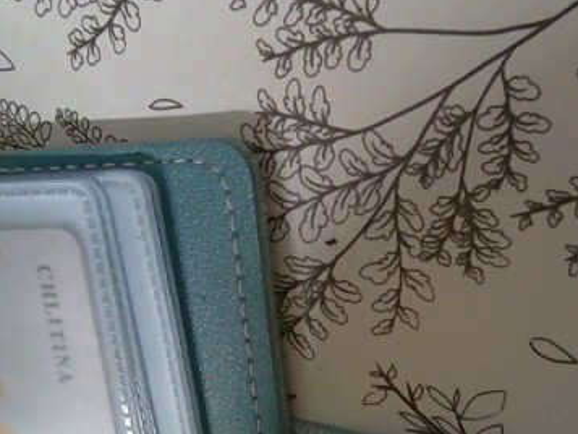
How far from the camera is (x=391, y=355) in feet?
0.274

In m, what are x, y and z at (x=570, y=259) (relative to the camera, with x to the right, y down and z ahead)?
(0.032, 0.005, 0.072)

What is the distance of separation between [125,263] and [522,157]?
5.2 cm

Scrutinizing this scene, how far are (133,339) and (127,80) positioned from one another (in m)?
0.036

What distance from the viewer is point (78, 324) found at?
8.8cm

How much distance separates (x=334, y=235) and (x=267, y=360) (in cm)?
2.0

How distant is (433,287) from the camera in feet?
0.259

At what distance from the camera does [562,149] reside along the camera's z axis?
0.228ft

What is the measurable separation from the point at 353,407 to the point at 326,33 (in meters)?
0.050

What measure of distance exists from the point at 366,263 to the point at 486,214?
0.016 metres

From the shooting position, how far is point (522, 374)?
7.8cm

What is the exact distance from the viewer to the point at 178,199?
8.4 cm

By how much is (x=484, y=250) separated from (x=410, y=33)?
2.7 centimetres

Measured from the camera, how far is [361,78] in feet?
0.247

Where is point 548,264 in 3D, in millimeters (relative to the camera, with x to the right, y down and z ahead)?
(30, 6, 73)

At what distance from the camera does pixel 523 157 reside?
0.233 feet

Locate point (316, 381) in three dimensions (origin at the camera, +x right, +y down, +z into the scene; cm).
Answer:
(0.4, 2.3, 8.9)

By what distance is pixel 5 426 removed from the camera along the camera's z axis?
0.314ft
